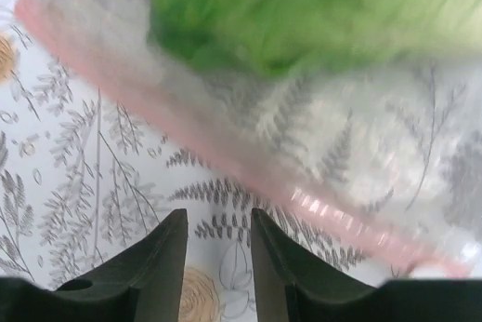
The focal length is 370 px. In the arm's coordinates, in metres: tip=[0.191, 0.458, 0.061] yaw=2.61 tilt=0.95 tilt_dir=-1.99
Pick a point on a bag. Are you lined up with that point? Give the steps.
Bag: at (383, 154)
Where the gripper would land if lowered vertically: (229, 213)
Offset right in the image ~ 0.075 m
Offset up in the image ~ 0.029 m
Image right, in the arm's axes = (cos(yaw), sin(yaw)) = (cos(2.61), sin(2.61)) = (-0.862, 0.507)
Image up, in the arm's axes = (-sin(yaw), cos(yaw)) = (-0.507, -0.862)
Move = offset right * image right + offset up * image up = 0.075 * (-0.862, 0.507) + 0.029 * (-0.507, -0.862) = (-0.079, 0.013) m
Target = tip + move = (0.191, 0.458) + (-0.079, 0.013) = (0.112, 0.471) m
Length of the move = sqrt((-0.079)**2 + 0.013**2) = 0.080 m
Lined up (within 0.02 m)? 0.080 >= 0.02, so no
